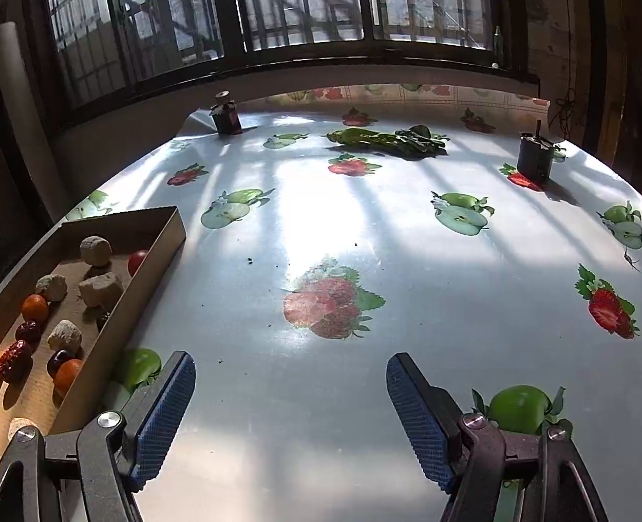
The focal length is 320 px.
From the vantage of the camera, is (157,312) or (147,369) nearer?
(147,369)

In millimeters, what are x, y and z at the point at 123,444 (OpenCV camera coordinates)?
(-50, 47, 59)

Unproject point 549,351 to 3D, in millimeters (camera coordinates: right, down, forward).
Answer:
(166, 62, 175)

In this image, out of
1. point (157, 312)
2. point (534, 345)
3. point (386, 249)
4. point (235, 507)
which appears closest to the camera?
point (235, 507)

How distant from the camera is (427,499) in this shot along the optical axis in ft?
0.388

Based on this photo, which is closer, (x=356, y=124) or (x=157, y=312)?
(x=157, y=312)

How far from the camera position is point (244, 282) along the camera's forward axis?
0.255 meters

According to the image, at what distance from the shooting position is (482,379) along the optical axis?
16.9 cm

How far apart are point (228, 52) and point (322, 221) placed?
137.6cm

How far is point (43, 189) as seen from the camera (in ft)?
4.155

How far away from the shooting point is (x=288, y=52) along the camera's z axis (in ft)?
3.924

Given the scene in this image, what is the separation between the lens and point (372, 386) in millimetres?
176

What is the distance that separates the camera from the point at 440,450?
0.067m

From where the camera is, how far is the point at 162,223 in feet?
1.007

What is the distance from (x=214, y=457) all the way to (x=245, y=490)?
2.7 centimetres

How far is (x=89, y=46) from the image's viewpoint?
1.158 meters

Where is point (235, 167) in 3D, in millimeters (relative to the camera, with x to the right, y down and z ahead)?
(-132, -147, 466)

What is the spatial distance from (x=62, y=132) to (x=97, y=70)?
43.9 centimetres

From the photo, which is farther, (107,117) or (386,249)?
(107,117)

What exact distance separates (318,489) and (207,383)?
3.83 inches

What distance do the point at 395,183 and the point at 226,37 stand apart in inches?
53.19

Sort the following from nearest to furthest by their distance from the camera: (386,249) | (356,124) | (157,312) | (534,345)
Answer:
(534,345)
(157,312)
(386,249)
(356,124)

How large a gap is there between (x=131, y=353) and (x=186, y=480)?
0.369 feet
